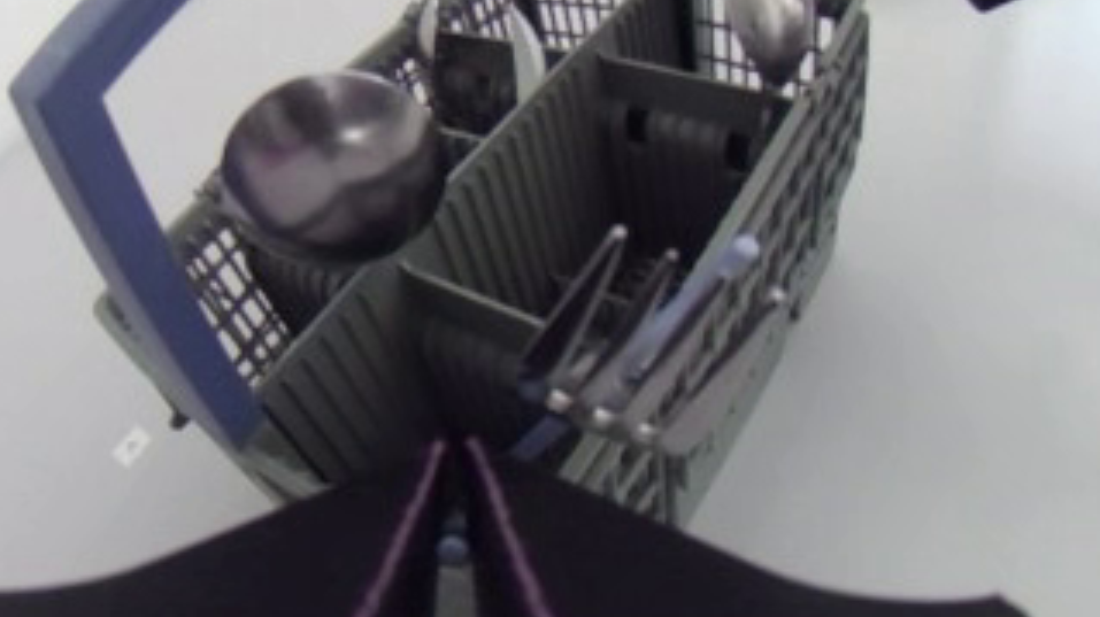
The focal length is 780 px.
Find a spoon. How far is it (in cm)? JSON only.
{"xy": [332, 153], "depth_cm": 13.6}
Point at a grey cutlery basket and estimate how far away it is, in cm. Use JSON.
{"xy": [653, 149], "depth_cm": 24.5}
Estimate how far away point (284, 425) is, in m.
0.178
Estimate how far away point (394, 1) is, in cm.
55.5
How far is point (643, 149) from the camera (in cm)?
24.8
